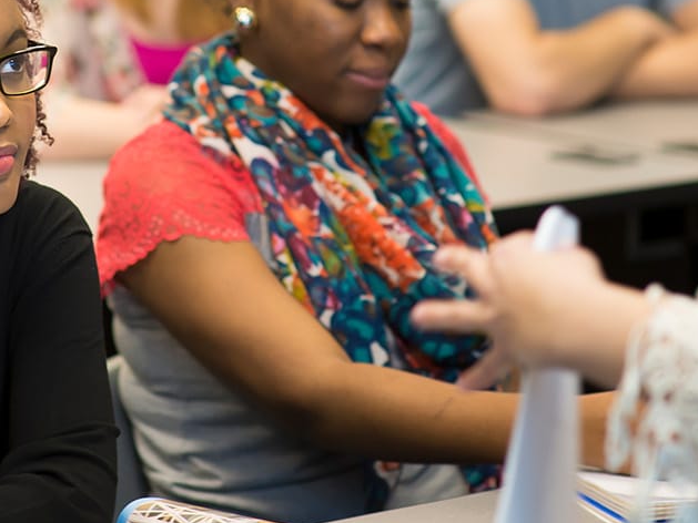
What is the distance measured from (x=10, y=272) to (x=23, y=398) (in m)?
0.12

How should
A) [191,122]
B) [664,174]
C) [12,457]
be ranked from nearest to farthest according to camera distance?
[12,457], [191,122], [664,174]

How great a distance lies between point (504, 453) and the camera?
6.02ft

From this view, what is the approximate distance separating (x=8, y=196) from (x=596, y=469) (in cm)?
61

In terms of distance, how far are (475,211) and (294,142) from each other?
0.83 feet

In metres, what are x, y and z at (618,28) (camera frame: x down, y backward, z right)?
(-0.43, -3.56, 0.49)

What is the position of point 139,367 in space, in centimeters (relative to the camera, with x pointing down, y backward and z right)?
(11, -202, -22)

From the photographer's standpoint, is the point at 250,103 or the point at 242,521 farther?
the point at 250,103

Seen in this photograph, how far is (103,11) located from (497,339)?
89.1 inches

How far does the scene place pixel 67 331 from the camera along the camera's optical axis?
5.55 feet

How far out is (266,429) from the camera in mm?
1987

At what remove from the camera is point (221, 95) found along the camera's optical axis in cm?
204

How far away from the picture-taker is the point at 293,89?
210 cm

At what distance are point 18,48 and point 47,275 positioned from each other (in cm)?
21

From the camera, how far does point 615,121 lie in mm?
3513

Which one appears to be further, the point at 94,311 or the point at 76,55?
the point at 76,55

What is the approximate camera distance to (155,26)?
3268mm

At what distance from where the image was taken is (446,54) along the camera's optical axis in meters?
3.64

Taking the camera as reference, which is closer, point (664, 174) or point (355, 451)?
point (355, 451)

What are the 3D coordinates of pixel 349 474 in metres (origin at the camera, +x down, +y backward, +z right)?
(0.22, -2.02, 0.00)

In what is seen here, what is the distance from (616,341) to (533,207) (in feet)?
5.85

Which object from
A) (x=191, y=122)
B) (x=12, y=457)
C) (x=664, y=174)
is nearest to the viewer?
(x=12, y=457)

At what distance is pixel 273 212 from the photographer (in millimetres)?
1993
